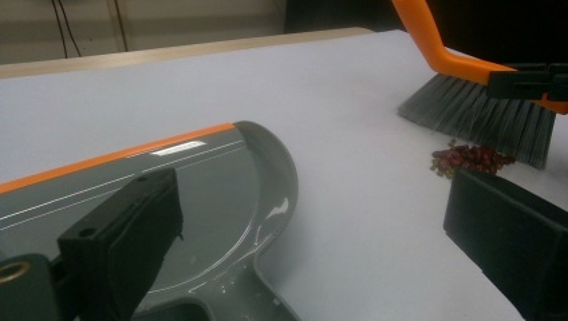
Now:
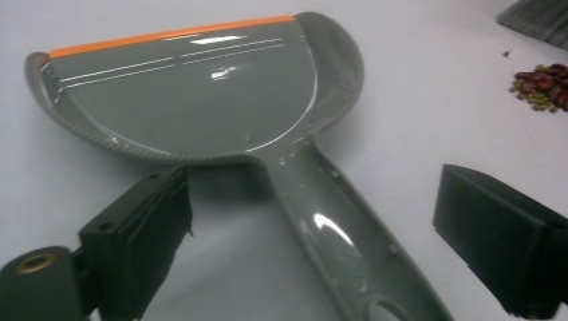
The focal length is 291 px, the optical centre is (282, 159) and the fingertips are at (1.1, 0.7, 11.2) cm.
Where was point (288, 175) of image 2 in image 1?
[229, 306]
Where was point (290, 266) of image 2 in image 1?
out of view
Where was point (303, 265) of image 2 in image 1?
out of view
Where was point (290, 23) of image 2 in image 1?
[230, 131]
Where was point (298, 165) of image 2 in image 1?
[238, 292]
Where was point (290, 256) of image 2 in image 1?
out of view
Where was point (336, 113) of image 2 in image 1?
[275, 229]
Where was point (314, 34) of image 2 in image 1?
[253, 138]
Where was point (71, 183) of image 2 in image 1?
out of view
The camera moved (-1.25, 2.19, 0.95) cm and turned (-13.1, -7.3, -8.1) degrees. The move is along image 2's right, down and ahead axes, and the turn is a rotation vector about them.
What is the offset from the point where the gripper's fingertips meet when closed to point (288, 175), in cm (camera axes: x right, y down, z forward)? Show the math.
Match in image 1: (229, 306)
Lens distortion: small
With the camera's turn undone = (229, 306) rotated by (13.1, 7.3, 8.1) degrees = (256, 223)
Shift in y = 223 - 175 = 48 px
Pixels from centre = 223 - 159 = 64 px
Depth = (focal length × move down - pixels from centre × move ahead) / shift = (291 × 2.19 - 64 × 0.95) / 48 = (637.29 - 60.8) / 48 = 576.49 / 48 = 12.0 cm
Right of the camera = (x - centre x) × depth / focal length = (288 - 282) × 12.0 / 291 = 0.2 cm
Down from the camera = (y - centre y) × depth / focal length = (175 - 159) × 12.0 / 291 = 0.7 cm
Offset = (right, down, depth) - fingertips = (0.2, 0.7, 12.0) - (1.1, 0.7, 11.2) = (-0.9, 0.0, 0.8) cm
If I closed now, would that point be between the fingertips? maybe
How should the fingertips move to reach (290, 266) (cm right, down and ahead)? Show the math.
Match in image 1: out of view, so can't triangulate
Estimated depth ≈ 12.4 cm
Right of the camera = (x - centre x) × depth / focal length = (290 - 282) × 12.4 / 291 = 0.3 cm
Down from the camera = (y - centre y) × depth / focal length = (266 - 159) × 12.4 / 291 = 4.6 cm
Offset = (right, down, depth) - fingertips = (0.3, 4.6, 12.4) - (1.1, 0.7, 11.2) = (-0.8, 3.9, 1.2) cm
If I closed now, would that point be between the fingertips? no
